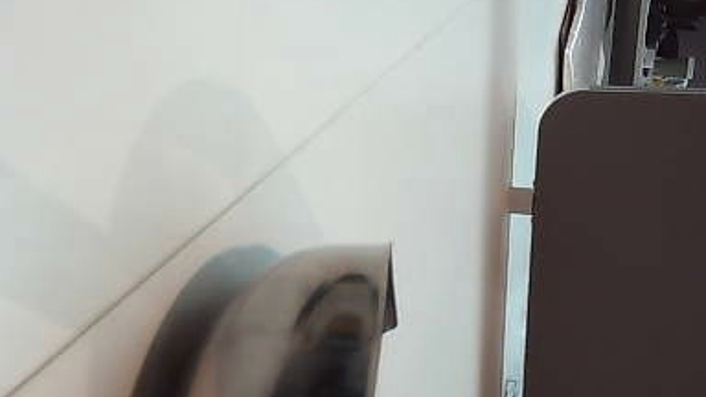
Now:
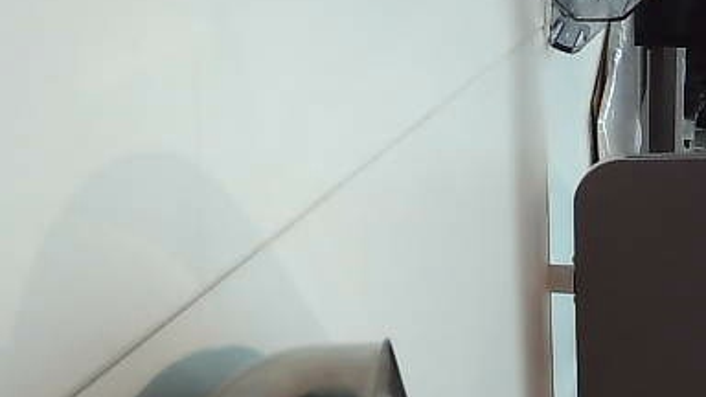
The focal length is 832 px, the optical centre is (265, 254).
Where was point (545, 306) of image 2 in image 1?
[503, 227]
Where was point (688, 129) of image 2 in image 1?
[648, 58]
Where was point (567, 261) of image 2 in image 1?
[527, 185]
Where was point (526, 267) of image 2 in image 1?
[490, 189]
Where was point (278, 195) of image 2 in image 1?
[296, 117]
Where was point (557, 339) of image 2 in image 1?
[514, 255]
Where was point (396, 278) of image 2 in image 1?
[383, 194]
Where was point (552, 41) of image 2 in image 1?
out of view
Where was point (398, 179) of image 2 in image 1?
[390, 104]
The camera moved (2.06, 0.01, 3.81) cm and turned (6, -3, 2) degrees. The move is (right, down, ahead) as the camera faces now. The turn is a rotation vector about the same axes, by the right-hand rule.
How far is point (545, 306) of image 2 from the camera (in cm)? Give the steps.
Match in image 1: (503, 227)
Lens distortion: small
Without the rotation = (503, 227) rotated by (-6, 3, -2) degrees = (552, 305)
Shift in x = 552 − 545 = 7 px, too small to triangulate
Depth ≈ 66.9 cm
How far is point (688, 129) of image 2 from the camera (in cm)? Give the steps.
Match in image 1: (648, 58)
Lens distortion: small
Without the rotation = (648, 58) rotated by (-6, 3, -2) degrees = (688, 130)
Shift in y = 130 − 129 = 1 px, too small to triangulate
Depth ≈ 329.9 cm
